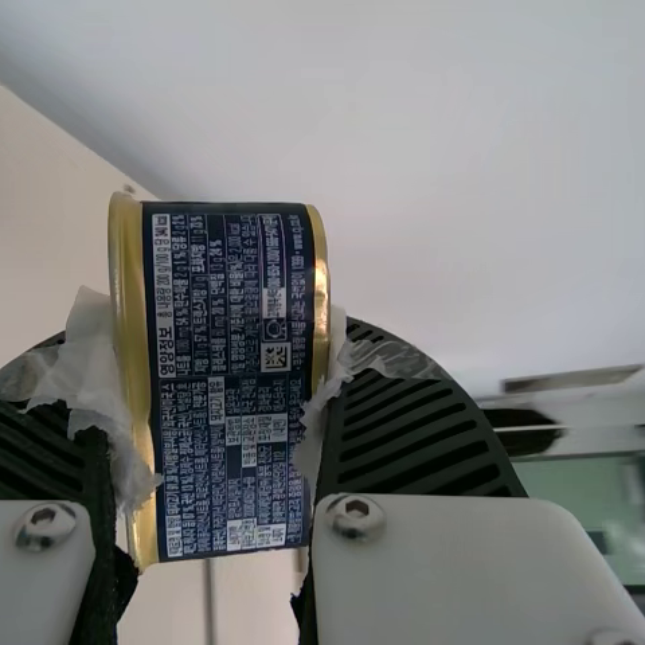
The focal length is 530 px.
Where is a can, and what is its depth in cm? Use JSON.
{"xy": [221, 285], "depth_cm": 10.8}
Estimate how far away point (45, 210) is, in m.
0.500
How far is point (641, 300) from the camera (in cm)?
120.8
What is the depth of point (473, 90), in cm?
55.1
